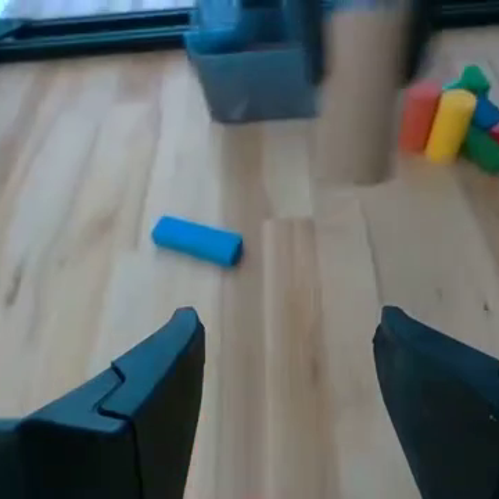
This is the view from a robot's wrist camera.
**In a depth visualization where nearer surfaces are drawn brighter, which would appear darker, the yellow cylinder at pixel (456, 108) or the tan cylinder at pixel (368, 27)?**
the yellow cylinder

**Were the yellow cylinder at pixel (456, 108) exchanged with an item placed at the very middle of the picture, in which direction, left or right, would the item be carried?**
right

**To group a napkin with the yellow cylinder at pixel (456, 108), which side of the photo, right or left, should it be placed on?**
right

